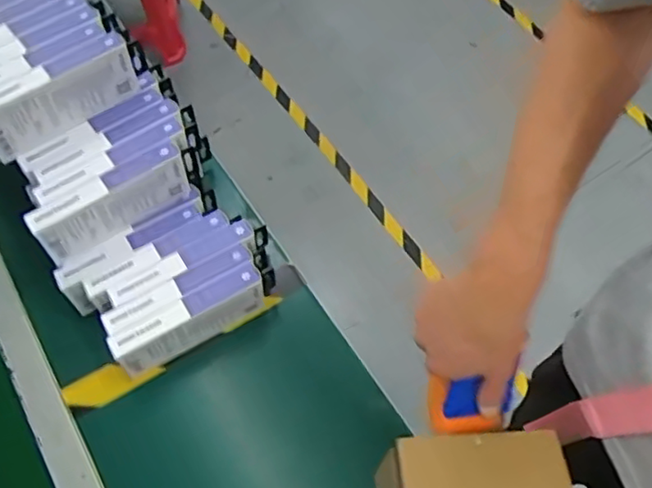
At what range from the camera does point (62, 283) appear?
0.686 m

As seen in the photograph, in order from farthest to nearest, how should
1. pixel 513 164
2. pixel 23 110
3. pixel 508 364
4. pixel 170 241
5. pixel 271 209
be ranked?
pixel 271 209 → pixel 170 241 → pixel 23 110 → pixel 508 364 → pixel 513 164

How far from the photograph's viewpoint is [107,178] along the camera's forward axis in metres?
0.670

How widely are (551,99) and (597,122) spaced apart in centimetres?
3.6

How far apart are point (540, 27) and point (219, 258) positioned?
1.819m

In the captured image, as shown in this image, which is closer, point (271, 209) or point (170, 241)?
point (170, 241)

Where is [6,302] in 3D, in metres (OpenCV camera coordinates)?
(-0.389, 0.071, 0.752)

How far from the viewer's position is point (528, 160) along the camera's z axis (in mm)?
436

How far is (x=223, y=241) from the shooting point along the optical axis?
2.347ft

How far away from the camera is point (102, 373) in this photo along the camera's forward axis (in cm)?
69.7

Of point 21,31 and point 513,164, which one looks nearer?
point 513,164

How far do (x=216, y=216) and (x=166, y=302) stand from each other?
4.83 inches

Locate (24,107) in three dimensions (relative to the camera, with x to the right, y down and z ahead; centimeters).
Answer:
(-31.2, -14.1, 64.0)

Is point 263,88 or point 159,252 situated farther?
point 263,88

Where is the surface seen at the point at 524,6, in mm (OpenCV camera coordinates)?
(692, -829, 2169)

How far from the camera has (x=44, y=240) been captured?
65.8 cm

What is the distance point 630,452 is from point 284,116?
167.2 cm

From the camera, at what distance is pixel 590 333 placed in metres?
0.510

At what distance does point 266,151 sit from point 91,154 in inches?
50.04

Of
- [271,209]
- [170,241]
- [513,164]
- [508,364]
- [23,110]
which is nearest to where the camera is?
[513,164]

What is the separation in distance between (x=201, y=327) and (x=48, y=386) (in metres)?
0.188

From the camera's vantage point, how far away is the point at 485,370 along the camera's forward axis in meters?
0.482

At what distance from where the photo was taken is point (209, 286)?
681mm
